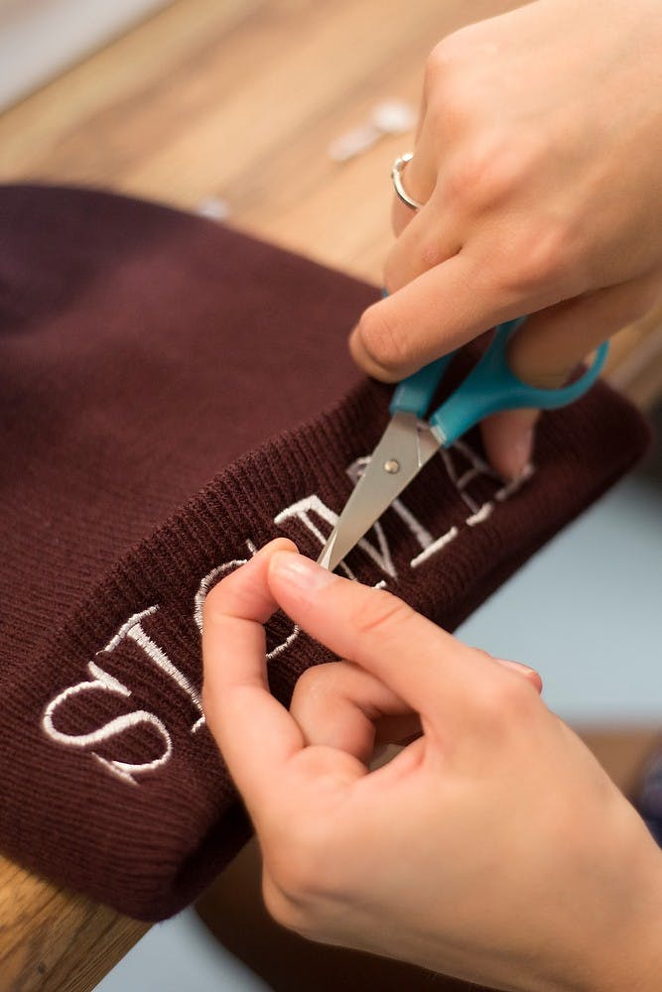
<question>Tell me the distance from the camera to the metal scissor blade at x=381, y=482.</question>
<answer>Approximately 36.2 cm</answer>
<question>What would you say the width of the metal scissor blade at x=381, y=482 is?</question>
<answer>Approximately 1.0 cm</answer>
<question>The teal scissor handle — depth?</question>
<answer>Approximately 37.8 cm</answer>
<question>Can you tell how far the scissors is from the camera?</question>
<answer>Approximately 37.1 cm</answer>
